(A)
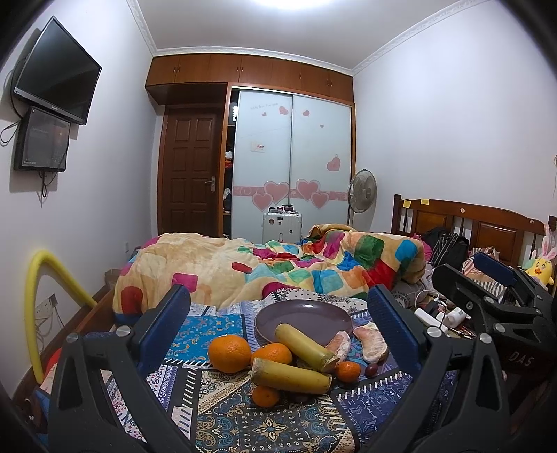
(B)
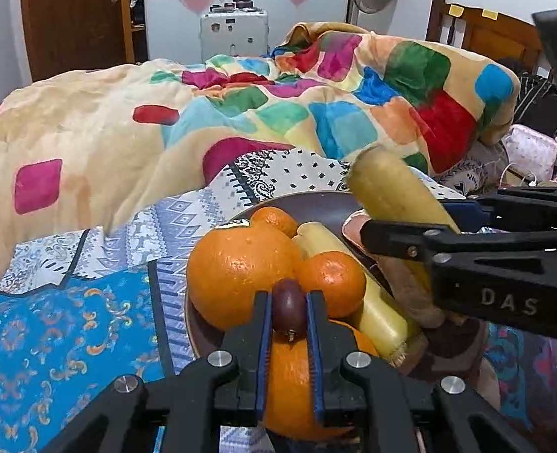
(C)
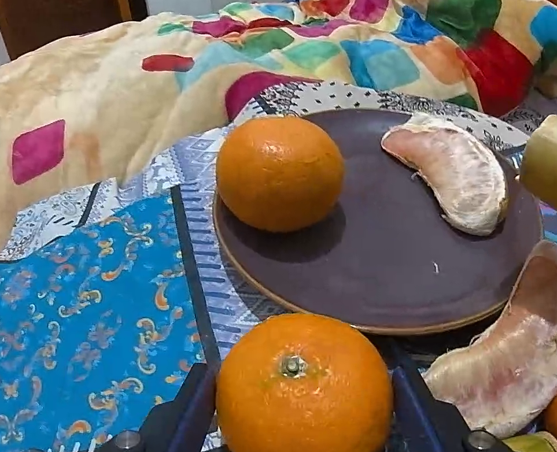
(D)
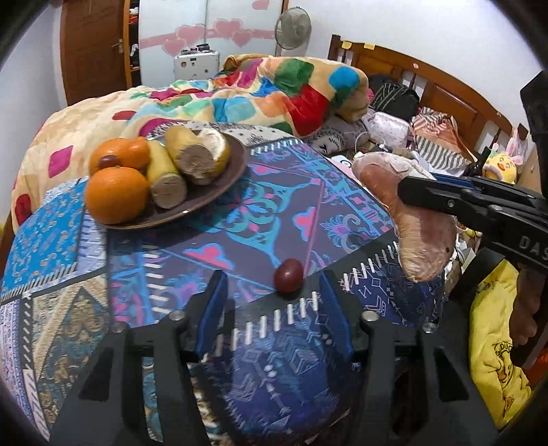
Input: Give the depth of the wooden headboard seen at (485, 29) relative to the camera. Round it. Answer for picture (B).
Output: 3 ft
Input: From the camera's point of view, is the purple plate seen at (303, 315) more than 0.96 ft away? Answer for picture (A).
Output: yep
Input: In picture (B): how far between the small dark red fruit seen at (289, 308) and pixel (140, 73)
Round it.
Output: 3 ft
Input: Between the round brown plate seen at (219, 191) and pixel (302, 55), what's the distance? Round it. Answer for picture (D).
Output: 7 ft
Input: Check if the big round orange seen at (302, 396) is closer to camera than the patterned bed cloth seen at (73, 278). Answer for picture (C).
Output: yep
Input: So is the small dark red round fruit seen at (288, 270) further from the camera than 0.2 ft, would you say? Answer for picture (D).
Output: yep
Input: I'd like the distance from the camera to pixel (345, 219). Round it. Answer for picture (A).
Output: 8 ft
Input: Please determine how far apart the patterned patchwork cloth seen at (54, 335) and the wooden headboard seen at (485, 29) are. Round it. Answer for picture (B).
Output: 6 ft
